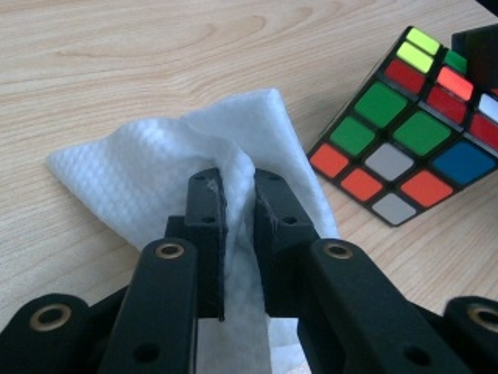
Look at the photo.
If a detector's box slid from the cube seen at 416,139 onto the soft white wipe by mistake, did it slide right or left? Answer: Left
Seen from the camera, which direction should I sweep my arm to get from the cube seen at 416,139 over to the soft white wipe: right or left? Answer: Left
